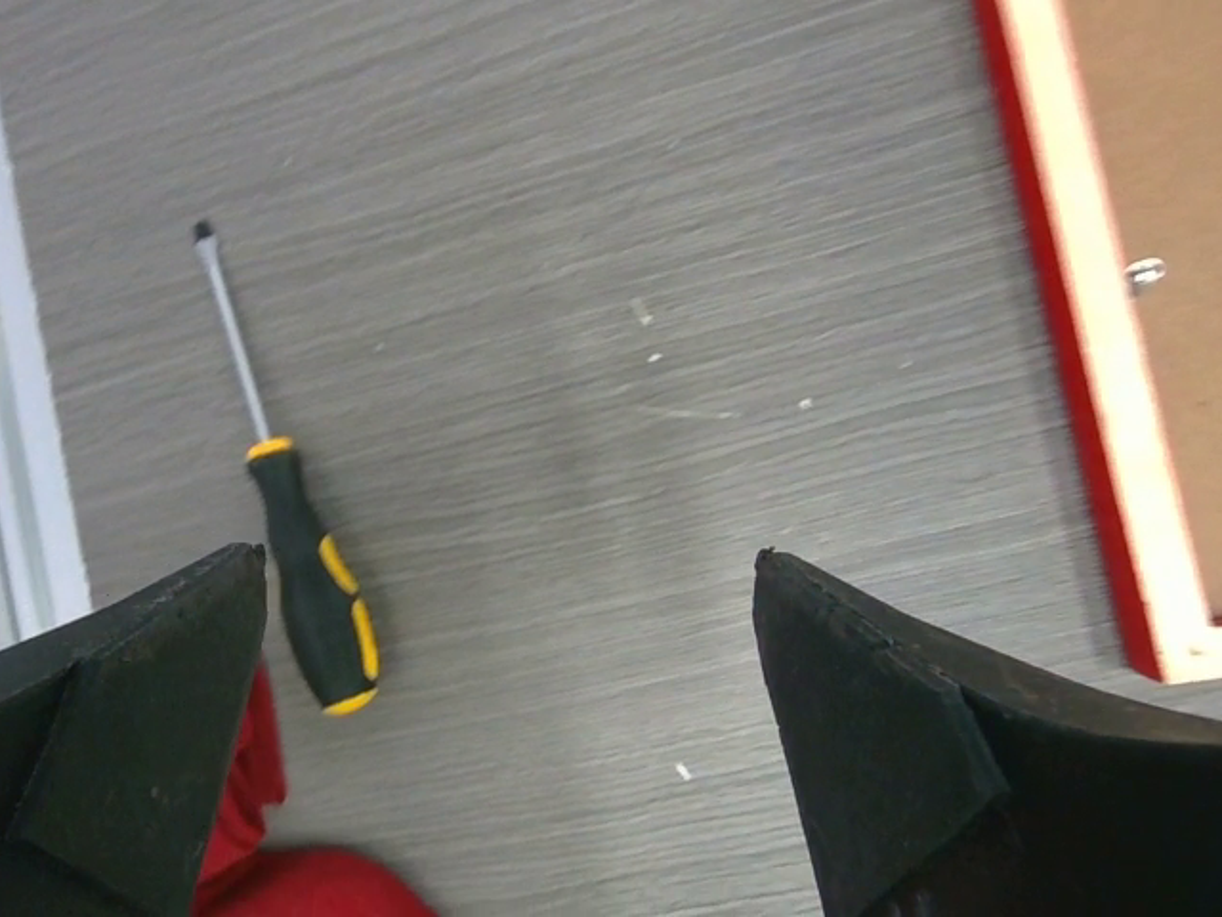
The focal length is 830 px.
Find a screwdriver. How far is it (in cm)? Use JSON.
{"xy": [327, 625], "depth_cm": 29.1}
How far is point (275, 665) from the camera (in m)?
0.322
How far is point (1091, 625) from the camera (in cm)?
27.5
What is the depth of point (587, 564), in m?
0.304
